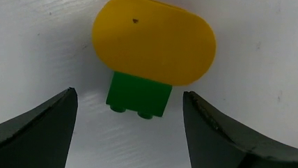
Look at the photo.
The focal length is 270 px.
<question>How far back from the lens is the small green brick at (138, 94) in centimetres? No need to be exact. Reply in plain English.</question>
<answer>The depth is 15 centimeters.</answer>
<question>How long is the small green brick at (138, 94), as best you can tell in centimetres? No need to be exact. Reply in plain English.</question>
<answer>around 3 centimeters</answer>
